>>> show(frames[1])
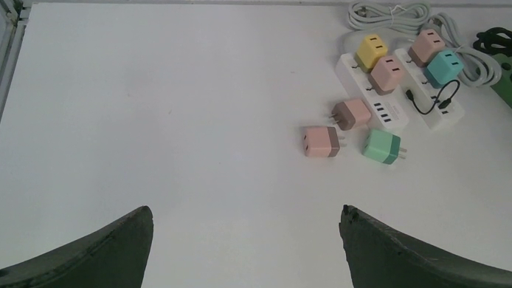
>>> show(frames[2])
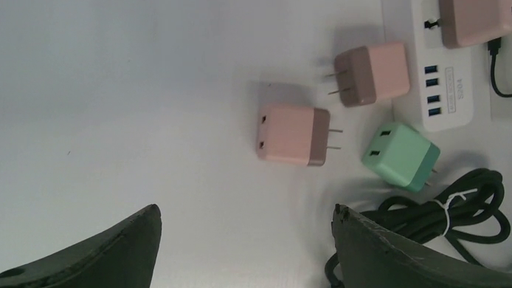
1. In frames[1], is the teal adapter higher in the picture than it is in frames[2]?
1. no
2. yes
2
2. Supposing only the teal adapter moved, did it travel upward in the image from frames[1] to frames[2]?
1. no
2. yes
1
